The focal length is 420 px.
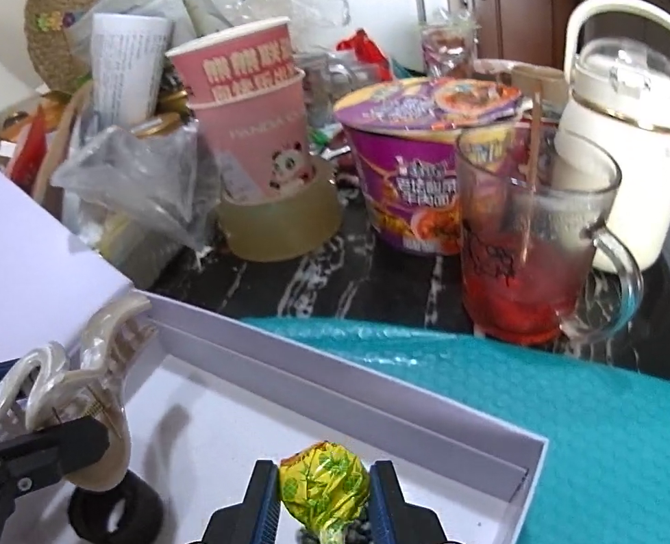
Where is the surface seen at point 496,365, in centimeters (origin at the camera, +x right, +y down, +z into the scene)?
(8.4, 4.6, 20.5)

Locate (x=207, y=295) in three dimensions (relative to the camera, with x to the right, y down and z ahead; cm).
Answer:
(-9.8, 1.6, 31.5)

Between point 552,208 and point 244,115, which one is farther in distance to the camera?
point 244,115

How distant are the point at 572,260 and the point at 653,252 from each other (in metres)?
0.14

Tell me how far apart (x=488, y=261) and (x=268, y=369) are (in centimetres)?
12.0

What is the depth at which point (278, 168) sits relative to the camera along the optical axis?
0.30m

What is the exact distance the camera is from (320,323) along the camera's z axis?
26.2 centimetres

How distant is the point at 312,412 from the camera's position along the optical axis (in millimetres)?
190

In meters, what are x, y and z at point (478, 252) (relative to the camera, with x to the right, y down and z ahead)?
(0.073, -0.012, 0.208)

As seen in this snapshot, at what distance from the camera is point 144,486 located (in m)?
0.16

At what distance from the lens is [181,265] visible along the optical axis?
13.88 inches

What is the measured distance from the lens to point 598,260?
25.8 cm

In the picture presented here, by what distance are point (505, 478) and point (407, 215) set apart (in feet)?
0.62

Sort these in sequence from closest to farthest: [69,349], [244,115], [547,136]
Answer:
[69,349]
[547,136]
[244,115]

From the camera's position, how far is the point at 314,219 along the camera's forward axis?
329 millimetres

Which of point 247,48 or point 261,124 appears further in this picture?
point 261,124

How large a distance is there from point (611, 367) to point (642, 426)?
5.4 centimetres

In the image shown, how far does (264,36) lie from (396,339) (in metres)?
0.21

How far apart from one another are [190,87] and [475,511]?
0.30 meters

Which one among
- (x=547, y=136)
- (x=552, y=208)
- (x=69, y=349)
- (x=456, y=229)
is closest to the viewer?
(x=552, y=208)

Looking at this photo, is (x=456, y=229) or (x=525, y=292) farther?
(x=456, y=229)

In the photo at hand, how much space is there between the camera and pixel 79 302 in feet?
0.67

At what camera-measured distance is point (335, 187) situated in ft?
1.12
